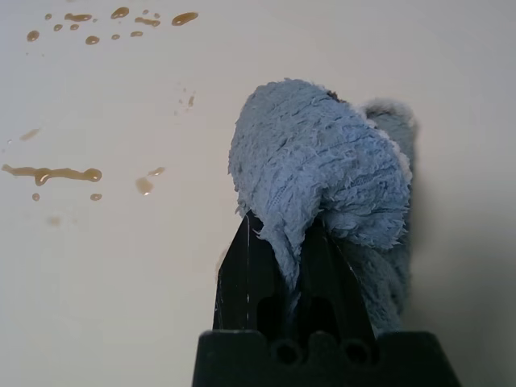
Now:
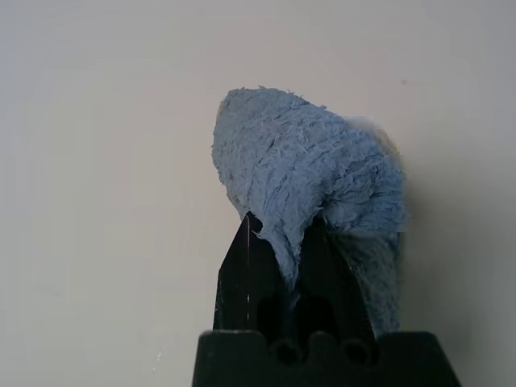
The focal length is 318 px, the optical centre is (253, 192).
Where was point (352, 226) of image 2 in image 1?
moved
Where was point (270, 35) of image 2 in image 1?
[440, 30]
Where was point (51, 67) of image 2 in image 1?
[161, 69]
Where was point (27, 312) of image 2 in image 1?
[124, 367]
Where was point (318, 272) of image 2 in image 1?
on the gripper
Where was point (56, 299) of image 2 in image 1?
[162, 354]
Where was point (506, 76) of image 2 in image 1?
out of view
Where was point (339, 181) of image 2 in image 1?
moved
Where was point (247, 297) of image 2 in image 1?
on the gripper
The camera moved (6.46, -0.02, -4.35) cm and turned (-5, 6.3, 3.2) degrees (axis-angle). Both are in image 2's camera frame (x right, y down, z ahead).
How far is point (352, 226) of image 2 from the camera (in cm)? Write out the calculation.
Same point in image 1: it moved, so can't triangulate
Estimated depth ≈ 10.6 cm
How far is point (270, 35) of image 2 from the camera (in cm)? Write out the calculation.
Same point in image 1: (440, 30)
Lens distortion: small
Corrected for the turn = (440, 30) rotated by (5, -6.3, -3.2) degrees = (394, -6)
Shift in x = 394 - 270 = 124 px
Pixels from centre = 394 - 253 = 141 px
Depth = (focal length · move right - pixels from centre · move ahead) / shift = (318 · 6.46 - 141 · (-4.35)) / 124 = (2054.28 - (-613.35)) / 124 = 2667.63 / 124 = 21.5 cm
